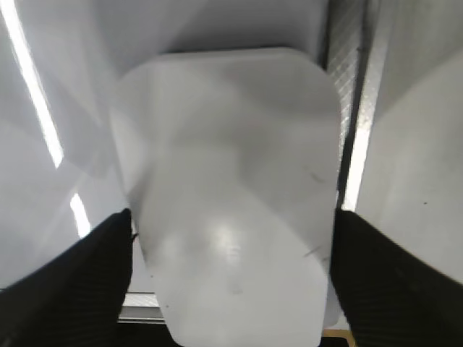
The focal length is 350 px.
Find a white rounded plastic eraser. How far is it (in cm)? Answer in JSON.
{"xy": [231, 181], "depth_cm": 10.9}
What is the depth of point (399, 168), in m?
0.142
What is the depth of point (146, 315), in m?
0.189
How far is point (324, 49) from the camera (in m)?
0.115
